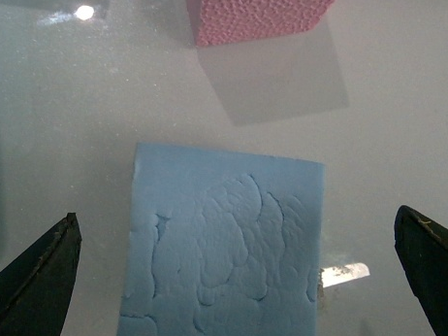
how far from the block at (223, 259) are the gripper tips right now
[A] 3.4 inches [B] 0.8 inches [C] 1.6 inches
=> [B]
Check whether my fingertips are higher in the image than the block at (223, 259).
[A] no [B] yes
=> [B]
